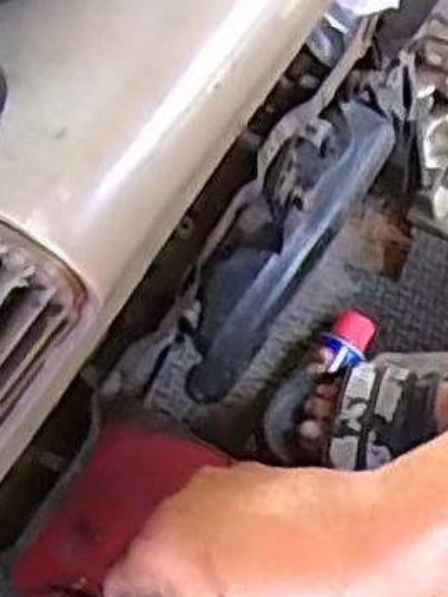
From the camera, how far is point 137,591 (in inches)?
16.38

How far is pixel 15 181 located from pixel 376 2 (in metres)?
0.327

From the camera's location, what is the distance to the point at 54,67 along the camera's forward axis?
1.182ft

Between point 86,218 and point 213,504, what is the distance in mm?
121

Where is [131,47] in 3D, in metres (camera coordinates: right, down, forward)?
(-0.032, -0.086, 0.367)

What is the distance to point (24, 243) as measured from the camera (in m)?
0.342

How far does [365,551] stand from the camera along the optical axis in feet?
1.210

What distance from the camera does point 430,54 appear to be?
99.8cm

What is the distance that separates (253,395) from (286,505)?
514 mm

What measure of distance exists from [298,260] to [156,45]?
38.0cm

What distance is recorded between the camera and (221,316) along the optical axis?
712mm

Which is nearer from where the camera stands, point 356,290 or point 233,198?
point 233,198

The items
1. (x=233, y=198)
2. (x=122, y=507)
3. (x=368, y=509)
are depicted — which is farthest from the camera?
(x=122, y=507)

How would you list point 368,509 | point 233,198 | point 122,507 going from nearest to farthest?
point 368,509 < point 233,198 < point 122,507

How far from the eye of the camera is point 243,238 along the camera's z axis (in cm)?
74.0

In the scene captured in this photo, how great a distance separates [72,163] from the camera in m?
0.348

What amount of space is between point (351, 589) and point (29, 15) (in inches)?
9.00

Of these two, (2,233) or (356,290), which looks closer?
(2,233)

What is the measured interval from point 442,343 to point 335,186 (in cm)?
25.9

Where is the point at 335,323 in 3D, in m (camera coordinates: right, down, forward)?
(0.097, 0.022, 0.929)

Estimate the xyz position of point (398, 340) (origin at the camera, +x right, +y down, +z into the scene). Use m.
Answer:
(0.156, 0.037, 0.948)

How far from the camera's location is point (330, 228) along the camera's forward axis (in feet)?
2.455

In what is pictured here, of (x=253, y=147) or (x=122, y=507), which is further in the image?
(x=122, y=507)
